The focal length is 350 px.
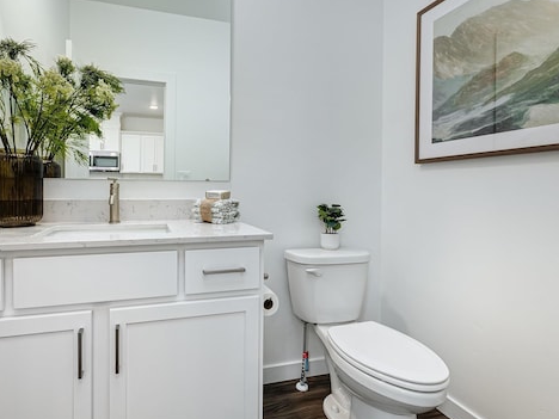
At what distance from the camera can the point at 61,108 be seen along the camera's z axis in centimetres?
126

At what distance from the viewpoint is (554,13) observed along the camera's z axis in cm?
126

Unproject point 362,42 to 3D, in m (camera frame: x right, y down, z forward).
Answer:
(0.47, -0.97, 2.02)

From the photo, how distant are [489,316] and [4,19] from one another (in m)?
2.39

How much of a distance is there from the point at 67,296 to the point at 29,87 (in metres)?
0.83

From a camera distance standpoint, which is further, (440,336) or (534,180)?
(440,336)

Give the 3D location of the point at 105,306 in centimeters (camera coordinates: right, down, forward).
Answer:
(-55, 31, 107)

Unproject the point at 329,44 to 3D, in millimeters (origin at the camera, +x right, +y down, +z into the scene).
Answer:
(269, -923, 1933)

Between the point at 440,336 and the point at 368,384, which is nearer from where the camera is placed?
the point at 368,384

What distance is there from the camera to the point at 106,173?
5.08 ft

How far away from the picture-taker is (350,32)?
6.51ft

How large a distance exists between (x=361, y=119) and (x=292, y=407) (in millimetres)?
1552

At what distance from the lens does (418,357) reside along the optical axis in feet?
4.37

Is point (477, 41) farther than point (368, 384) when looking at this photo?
Yes

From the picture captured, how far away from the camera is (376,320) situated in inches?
84.8

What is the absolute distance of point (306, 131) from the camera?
1910 mm

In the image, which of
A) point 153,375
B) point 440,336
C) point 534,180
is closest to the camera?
point 153,375

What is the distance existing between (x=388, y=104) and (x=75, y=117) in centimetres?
164

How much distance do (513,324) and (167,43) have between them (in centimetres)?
189

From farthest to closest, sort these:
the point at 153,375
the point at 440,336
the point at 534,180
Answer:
the point at 440,336
the point at 534,180
the point at 153,375

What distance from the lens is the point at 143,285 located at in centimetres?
110

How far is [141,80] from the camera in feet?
5.14

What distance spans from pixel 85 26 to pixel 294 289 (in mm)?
1607
